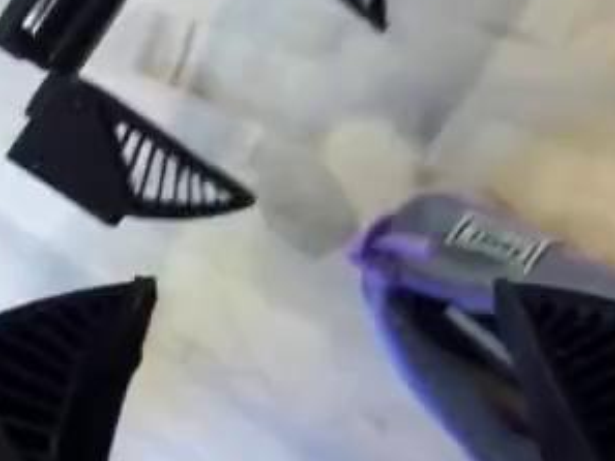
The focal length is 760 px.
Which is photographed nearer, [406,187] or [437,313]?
[437,313]

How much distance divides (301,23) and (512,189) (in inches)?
6.73

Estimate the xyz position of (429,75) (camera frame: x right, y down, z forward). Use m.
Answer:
(0.067, -0.085, 0.411)

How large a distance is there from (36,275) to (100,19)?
0.936ft

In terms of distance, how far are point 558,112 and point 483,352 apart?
0.469ft

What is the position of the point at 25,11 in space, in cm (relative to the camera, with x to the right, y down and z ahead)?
(-10.3, -8.1, 28.0)

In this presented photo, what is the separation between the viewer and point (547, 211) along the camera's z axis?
0.37m

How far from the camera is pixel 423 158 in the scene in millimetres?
406

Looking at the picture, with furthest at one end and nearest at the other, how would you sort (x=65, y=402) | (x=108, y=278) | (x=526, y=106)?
(x=108, y=278) > (x=526, y=106) > (x=65, y=402)

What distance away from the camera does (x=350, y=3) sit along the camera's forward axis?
0.33 meters

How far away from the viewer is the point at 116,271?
0.51m

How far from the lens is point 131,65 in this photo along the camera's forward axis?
53.3 centimetres

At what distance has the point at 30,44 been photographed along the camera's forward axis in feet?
0.94

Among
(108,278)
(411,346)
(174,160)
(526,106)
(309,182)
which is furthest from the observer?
(108,278)

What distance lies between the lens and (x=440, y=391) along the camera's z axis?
29.1cm

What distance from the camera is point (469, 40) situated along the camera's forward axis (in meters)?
0.40

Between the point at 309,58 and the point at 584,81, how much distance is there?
0.16 metres

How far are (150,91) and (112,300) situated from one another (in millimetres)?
374

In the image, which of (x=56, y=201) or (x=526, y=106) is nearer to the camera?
(x=526, y=106)

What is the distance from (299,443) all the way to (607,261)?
191mm

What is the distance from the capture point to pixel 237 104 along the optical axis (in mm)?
479

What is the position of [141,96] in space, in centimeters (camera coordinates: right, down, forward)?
(-11.4, -9.3, 52.3)

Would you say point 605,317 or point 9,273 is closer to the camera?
point 605,317
